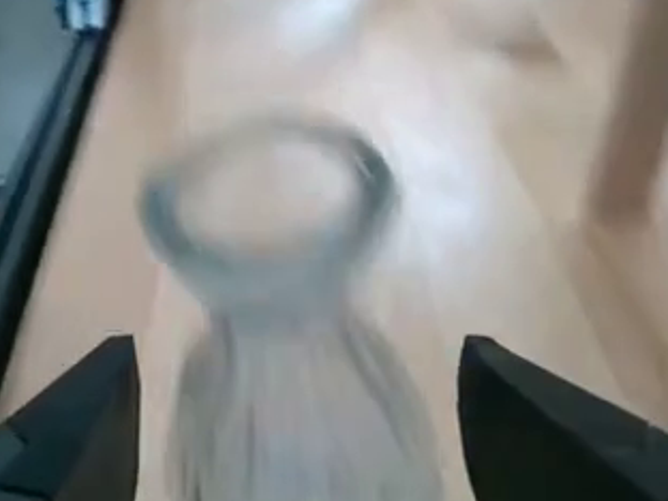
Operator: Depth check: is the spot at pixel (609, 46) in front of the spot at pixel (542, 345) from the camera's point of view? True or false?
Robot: False.
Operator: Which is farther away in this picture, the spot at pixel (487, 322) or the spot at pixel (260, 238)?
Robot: spot at pixel (260, 238)
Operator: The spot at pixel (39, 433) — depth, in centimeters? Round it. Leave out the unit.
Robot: 7
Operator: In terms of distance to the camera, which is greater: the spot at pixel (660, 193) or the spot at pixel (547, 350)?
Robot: spot at pixel (660, 193)
